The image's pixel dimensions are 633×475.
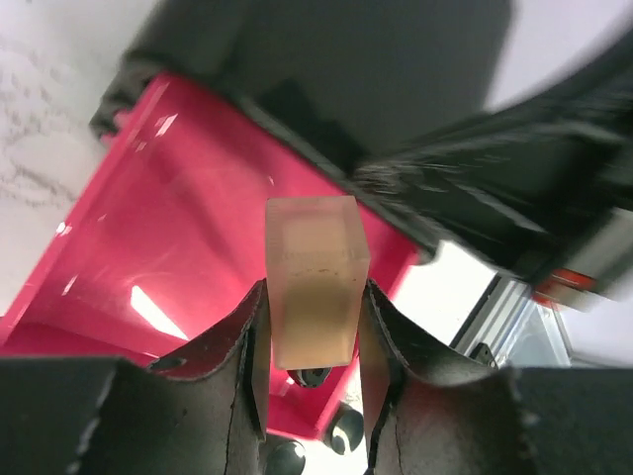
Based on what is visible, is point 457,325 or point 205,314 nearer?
point 205,314

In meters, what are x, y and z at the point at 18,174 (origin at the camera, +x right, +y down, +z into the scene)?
(-0.199, -0.042, 0.251)

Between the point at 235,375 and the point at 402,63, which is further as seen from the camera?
the point at 402,63

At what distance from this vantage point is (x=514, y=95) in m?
0.519

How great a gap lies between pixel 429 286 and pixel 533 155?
1.252ft

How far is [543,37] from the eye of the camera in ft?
1.502

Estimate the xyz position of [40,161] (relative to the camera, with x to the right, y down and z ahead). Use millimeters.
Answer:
(-190, -52, 258)

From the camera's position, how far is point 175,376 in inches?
2.53

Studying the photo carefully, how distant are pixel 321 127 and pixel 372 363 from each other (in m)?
0.104

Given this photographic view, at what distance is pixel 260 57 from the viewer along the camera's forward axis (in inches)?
6.00

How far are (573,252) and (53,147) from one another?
30.7 cm

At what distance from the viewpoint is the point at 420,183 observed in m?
0.164

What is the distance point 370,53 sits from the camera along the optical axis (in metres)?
0.185

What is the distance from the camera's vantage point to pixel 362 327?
0.454 feet

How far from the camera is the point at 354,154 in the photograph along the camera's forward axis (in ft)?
0.592

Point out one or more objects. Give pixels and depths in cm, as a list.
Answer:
- peach tube [312,272]: 12.3 cm

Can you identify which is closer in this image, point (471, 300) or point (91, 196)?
point (91, 196)

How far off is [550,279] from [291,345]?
0.331 feet
